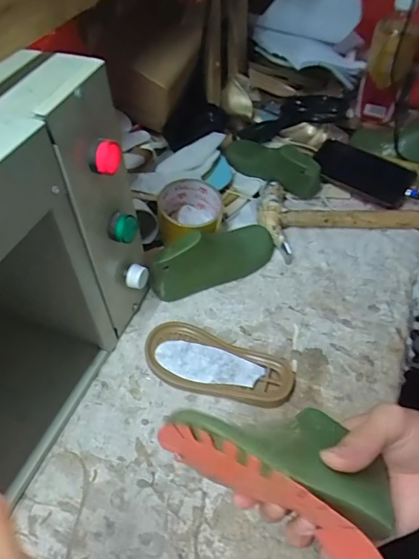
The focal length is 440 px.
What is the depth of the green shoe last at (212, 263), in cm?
54.1
